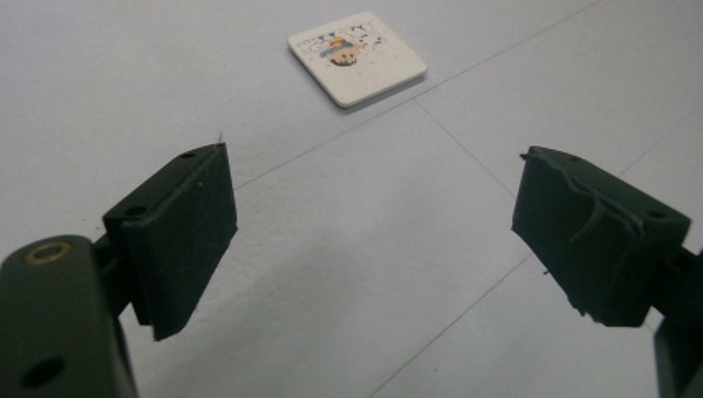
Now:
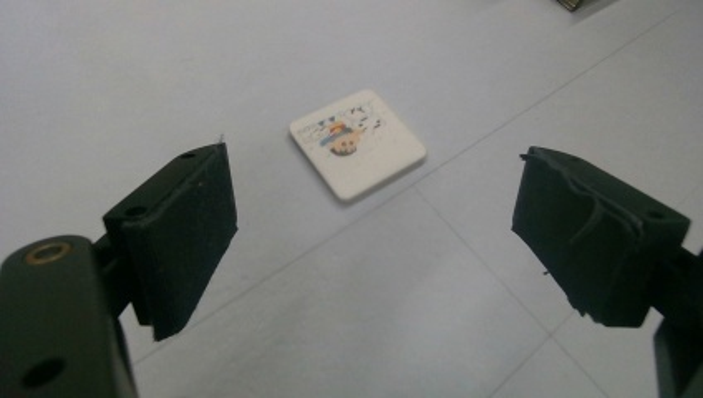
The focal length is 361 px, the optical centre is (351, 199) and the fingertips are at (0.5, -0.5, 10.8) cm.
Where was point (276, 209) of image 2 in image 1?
[273, 113]
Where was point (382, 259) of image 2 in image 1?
[383, 161]
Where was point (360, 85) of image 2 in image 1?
[360, 8]
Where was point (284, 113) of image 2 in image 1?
[282, 29]
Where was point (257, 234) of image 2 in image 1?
[254, 135]
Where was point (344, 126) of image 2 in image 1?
[345, 41]
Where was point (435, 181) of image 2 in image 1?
[436, 96]
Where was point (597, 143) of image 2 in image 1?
[597, 72]
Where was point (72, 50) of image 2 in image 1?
out of view
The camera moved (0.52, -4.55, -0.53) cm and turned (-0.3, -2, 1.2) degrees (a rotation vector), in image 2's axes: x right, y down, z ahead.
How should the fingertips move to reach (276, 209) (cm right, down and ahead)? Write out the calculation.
Match in image 1: (273, 113)
Lens distortion: small
Without the rotation = (273, 113) rotated by (0.3, 2, -1.2) degrees = (284, 113)
Disparity in y = 113 - 209 = -96 px
Pixels from centre = 113 - 199 = -86 px
Depth = (focal length × move down - pixels from centre × move ahead) / disparity = (361 × (-4.55) - (-86) × (-0.53)) / (-96) = (-1642.55 - 45.58) / (-96) = -1688.13 / (-96) = 17.6 cm
Right of the camera = (x - centre x) × depth / focal length = (276 - 351) × 17.6 / 361 = -3.7 cm
Down from the camera = (y - centre y) × depth / focal length = (209 - 199) × 17.6 / 361 = 0.5 cm
From the fingertips = (right, down, depth) - fingertips = (-3.7, 0.5, 17.6) - (0.5, -0.5, 10.8) = (-4.2, 1.0, 6.8) cm
Between the fingers? no
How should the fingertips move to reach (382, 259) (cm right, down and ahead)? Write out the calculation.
Match in image 1: (383, 161)
Lens distortion: small
Without the rotation = (383, 161) rotated by (0.3, 2, -1.2) degrees = (395, 158)
Disparity in y = 158 - 259 = -101 px
Pixels from centre = 158 - 199 = -41 px
Depth = (focal length × move down - pixels from centre × move ahead) / disparity = (361 × (-4.55) - (-41) × (-0.53)) / (-101) = (-1642.55 - 21.73) / (-101) = -1664.28 / (-101) = 16.5 cm
Right of the camera = (x - centre x) × depth / focal length = (382 - 351) × 16.5 / 361 = 1.4 cm
Down from the camera = (y - centre y) × depth / focal length = (259 - 199) × 16.5 / 361 = 2.7 cm
From the fingertips = (right, down, depth) - fingertips = (1.4, 2.7, 16.5) - (0.5, -0.5, 10.8) = (0.9, 3.2, 5.7) cm
Between the fingers? no
